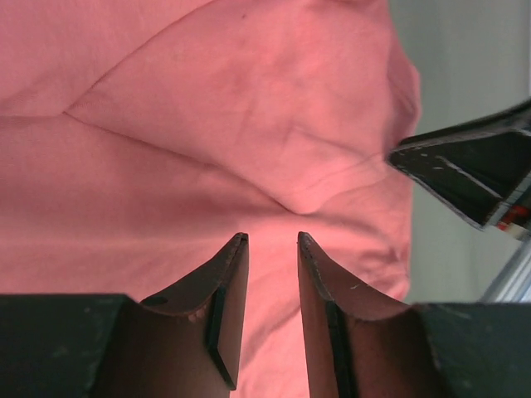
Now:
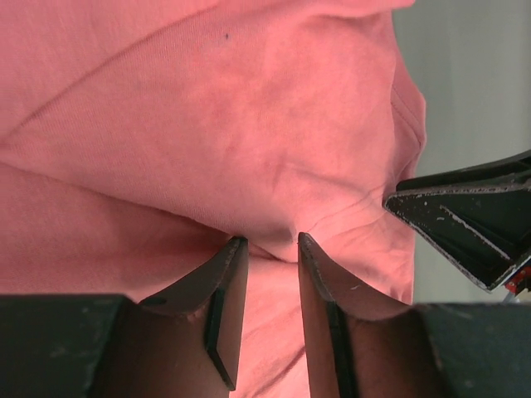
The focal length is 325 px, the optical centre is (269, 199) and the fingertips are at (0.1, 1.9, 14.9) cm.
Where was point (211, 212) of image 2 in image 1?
[232, 164]
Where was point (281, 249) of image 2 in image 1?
[290, 201]
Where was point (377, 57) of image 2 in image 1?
[373, 34]
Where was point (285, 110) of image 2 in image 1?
[293, 81]
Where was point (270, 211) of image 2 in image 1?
[280, 166]
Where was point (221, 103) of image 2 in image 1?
[239, 73]
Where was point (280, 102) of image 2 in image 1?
[289, 74]
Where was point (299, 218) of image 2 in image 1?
[305, 174]
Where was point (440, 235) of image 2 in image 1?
[437, 183]
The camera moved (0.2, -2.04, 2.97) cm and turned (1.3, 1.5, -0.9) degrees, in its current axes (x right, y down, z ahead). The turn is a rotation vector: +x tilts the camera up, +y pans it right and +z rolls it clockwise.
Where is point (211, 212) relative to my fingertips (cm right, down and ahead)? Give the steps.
Match in image 1: (232, 164)
Lens distortion: small
Without the rotation = (232, 164) rotated by (-1.3, -1.5, 0.9) degrees = (224, 171)
Shift in y = 171 - 212 = -41 px
Pixels from centre = 171 - 199 = -28 px
Depth = (focal length * move down - pixels from centre * move ahead) / shift = (325 * (-2.04) - (-28) * 2.97) / (-41) = (-663 - (-83.16)) / (-41) = -579.84 / (-41) = 14.1 cm
Right of the camera = (x - centre x) * depth / focal length = (211 - 269) * 14.1 / 325 = -2.5 cm
Down from the camera = (y - centre y) * depth / focal length = (212 - 199) * 14.1 / 325 = 0.6 cm
From the fingertips = (right, down, depth) - fingertips = (-2.5, 0.6, 14.1) - (0.1, 1.9, 14.9) = (-2.6, -1.3, -0.8) cm
Would closing now pinch that exact spot? maybe
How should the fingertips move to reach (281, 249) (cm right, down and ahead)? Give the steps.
Match in image 1: (290, 201)
Lens distortion: small
Without the rotation = (290, 201) rotated by (-1.3, -1.5, 0.9) degrees = (281, 209)
Shift in y = 209 - 249 = -40 px
Pixels from centre = 209 - 199 = 10 px
Depth = (focal length * move down - pixels from centre * move ahead) / shift = (325 * (-2.04) - 10 * 2.97) / (-40) = (-663 - 29.7) / (-40) = -692.7 / (-40) = 17.3 cm
Right of the camera = (x - centre x) * depth / focal length = (281 - 269) * 17.3 / 325 = 0.6 cm
Down from the camera = (y - centre y) * depth / focal length = (249 - 199) * 17.3 / 325 = 2.7 cm
From the fingertips = (right, down, depth) - fingertips = (0.6, 2.7, 17.3) - (0.1, 1.9, 14.9) = (0.5, 0.8, 2.4) cm
Would closing now pinch that exact spot? no
